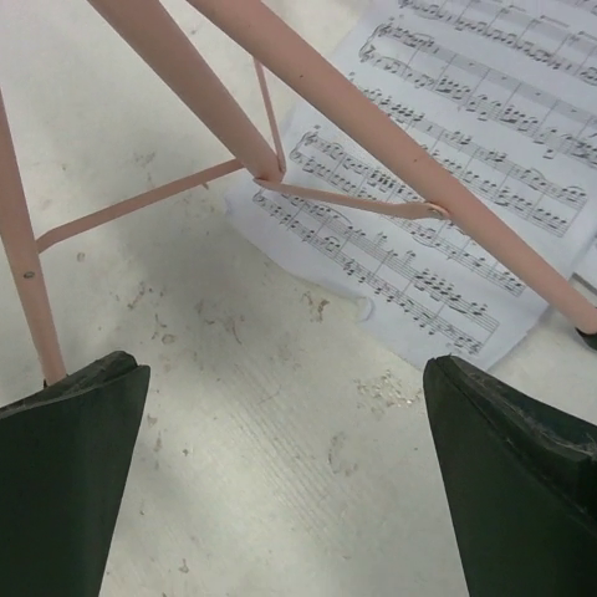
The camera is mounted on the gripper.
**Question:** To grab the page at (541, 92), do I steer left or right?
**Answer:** Right.

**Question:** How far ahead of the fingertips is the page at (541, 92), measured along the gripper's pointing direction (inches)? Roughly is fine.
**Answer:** About 9 in.

